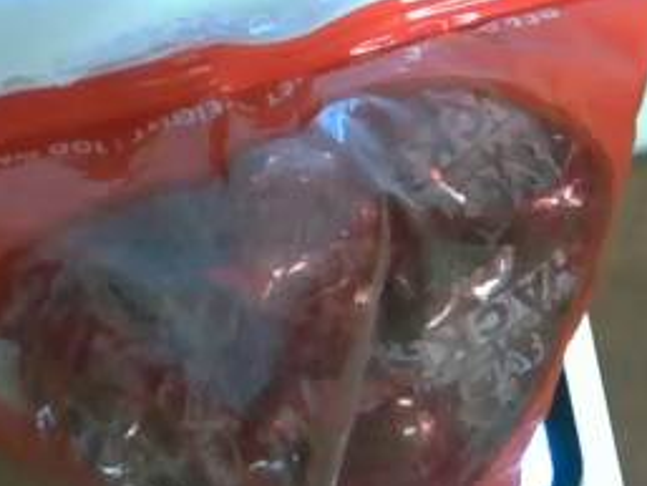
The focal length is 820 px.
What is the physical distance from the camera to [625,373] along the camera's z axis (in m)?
0.248

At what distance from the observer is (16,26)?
211mm

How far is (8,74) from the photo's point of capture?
22.7 cm

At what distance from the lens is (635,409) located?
243mm
